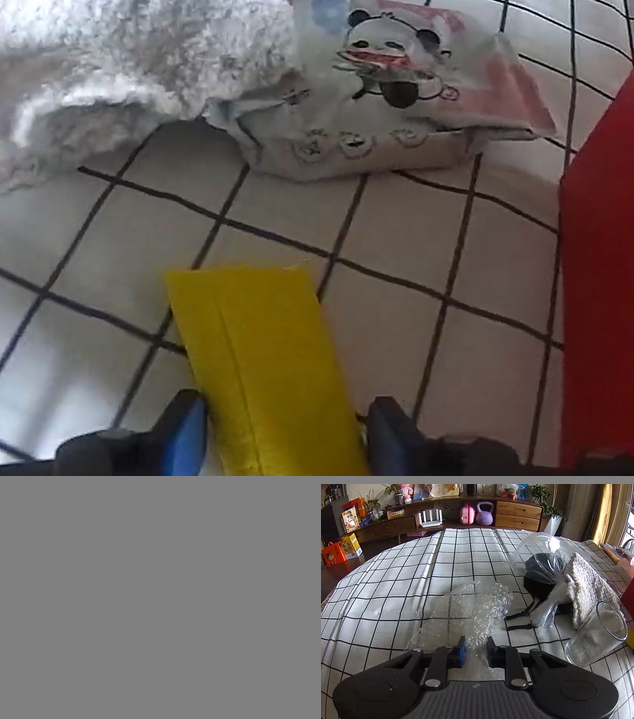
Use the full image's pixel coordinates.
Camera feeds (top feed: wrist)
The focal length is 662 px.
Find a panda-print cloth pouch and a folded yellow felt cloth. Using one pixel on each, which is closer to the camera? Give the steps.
Panda-print cloth pouch: at (393, 84), depth ≈ 23.1 cm
Folded yellow felt cloth: at (285, 406), depth ≈ 14.5 cm
Compare the depths: 14.5 < 23.1
Answer: folded yellow felt cloth
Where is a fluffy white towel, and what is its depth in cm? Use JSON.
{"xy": [90, 5], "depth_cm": 21.5}
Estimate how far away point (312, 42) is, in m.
0.240
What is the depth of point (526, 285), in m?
0.213
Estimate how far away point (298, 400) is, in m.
0.146
